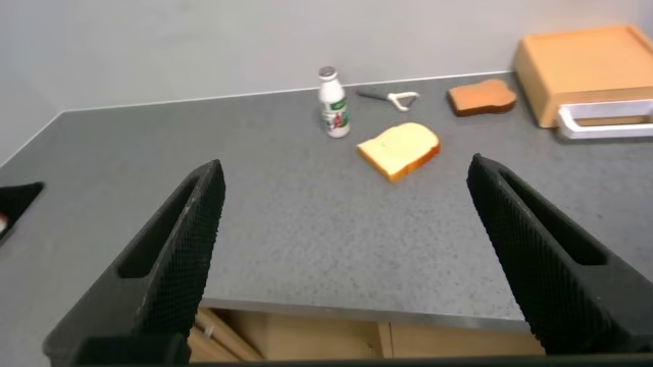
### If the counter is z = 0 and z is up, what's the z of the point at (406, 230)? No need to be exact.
0 cm

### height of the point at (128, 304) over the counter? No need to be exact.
39 cm

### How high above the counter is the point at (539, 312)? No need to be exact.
35 cm

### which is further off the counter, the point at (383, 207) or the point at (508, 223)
The point at (508, 223)

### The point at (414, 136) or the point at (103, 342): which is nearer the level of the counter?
The point at (414, 136)

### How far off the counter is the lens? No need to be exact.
45 cm

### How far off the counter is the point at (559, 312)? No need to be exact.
36 cm

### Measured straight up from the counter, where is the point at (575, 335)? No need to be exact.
36 cm

